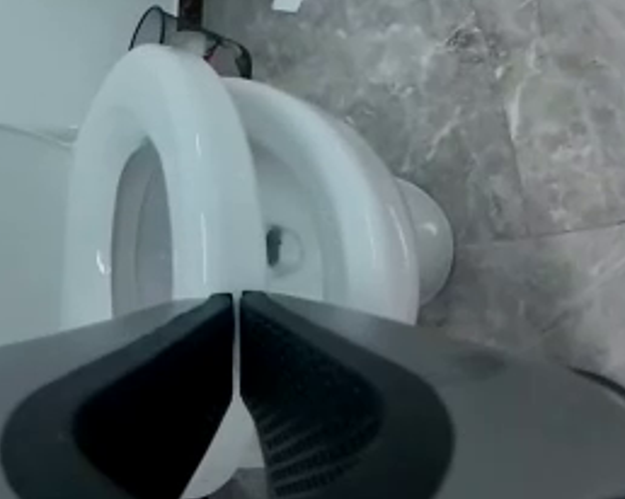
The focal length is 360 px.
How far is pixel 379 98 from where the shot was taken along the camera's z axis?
57.7cm

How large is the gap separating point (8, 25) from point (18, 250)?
0.635 m

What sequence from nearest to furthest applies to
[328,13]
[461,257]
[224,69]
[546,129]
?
[546,129], [461,257], [328,13], [224,69]

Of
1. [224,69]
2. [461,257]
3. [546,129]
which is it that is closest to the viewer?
[546,129]

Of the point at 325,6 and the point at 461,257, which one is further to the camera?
the point at 325,6

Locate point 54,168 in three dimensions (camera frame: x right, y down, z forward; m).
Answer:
(-0.383, -0.099, 0.452)

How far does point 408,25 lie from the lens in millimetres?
517

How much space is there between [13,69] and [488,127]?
99.2cm

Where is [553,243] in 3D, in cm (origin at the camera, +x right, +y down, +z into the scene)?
(29.3, 0.8, 43.2)

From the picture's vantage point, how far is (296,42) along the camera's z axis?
697 millimetres

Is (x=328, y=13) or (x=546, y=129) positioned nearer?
(x=546, y=129)

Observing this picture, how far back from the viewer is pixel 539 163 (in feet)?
1.409

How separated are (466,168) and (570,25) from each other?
0.760 feet

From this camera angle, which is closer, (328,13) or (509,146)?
(509,146)

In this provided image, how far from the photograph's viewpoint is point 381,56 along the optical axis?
561 mm

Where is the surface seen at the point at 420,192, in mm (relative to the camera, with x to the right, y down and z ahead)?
(157, -77, 529)

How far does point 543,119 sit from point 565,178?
76 mm

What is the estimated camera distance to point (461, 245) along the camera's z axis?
1.687 ft

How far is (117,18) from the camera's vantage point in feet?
2.568

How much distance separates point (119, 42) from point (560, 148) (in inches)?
40.55

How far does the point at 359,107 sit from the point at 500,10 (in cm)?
27.5

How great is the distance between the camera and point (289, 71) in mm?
722

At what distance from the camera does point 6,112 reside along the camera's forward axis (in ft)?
2.007
